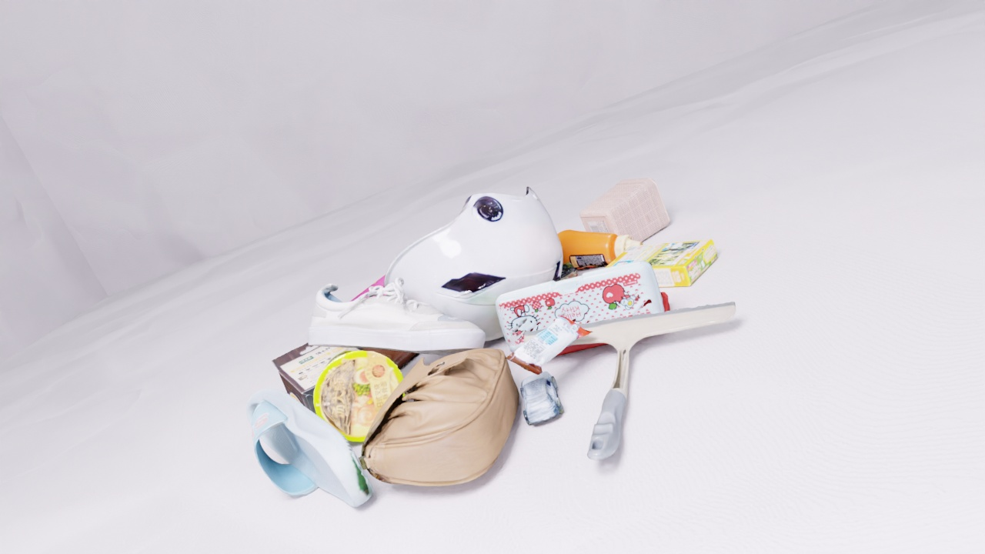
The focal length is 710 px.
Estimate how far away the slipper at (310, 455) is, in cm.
78.7
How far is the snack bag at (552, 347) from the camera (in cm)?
77.5
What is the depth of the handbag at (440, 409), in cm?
75.6
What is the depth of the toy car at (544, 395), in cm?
77.6
